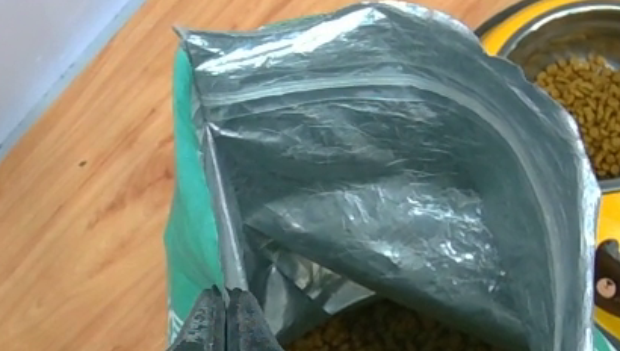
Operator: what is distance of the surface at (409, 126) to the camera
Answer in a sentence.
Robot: That's 20.2 centimetres.
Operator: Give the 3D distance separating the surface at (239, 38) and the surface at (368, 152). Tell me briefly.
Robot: Approximately 5.5 centimetres.
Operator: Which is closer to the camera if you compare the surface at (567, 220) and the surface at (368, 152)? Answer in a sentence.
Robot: The surface at (567, 220) is the nearer one.
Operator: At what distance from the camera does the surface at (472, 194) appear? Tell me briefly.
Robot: Somewhere near 20.2 centimetres.
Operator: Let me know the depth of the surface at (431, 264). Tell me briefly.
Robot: About 21.1 centimetres from the camera.
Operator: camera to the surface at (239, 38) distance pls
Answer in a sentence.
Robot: It's 18.9 centimetres away.
